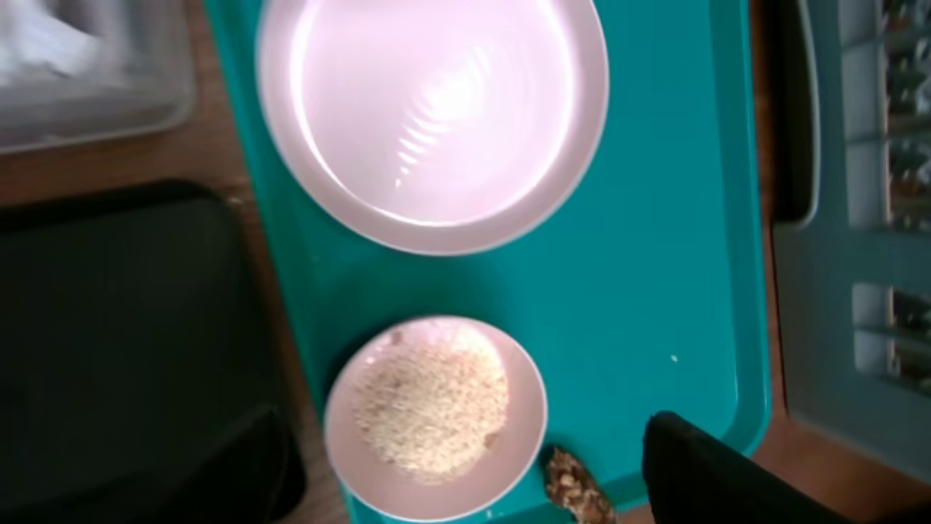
Question: how much further does the gripper need to advance to be level with the white plate located at (434, 96)
I need it in m.
Answer: 0.211 metres

Question: Is the gripper lined up with the white plate located at (434, 96) to within 0.02 metres? Return a boolean.
Answer: false

Question: Ignoring left-right and up-down, how far ahead of the fingers along the gripper's pointing direction is the teal tray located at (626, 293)? I need it in m.
Answer: 0.205 metres

Question: How far to the left or right of where the gripper is pointing is the teal tray? I need it in m.
Answer: 0.107 metres to the right

